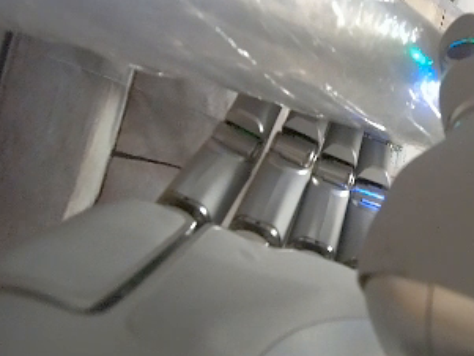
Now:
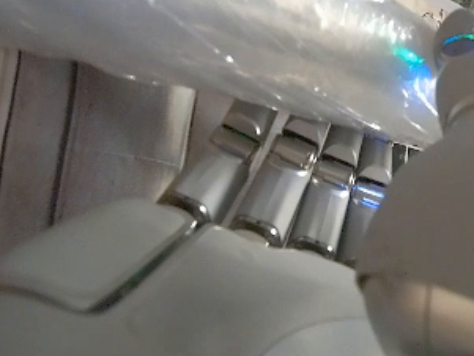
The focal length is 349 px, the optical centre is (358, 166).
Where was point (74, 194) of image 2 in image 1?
[14, 93]
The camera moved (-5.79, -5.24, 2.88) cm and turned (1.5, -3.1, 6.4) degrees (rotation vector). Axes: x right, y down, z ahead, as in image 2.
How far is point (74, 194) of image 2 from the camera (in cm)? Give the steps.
Match in image 1: (14, 93)
Lens distortion: small, but non-square pixels can throw off triangulation
Depth by eye ≈ 39.6 cm
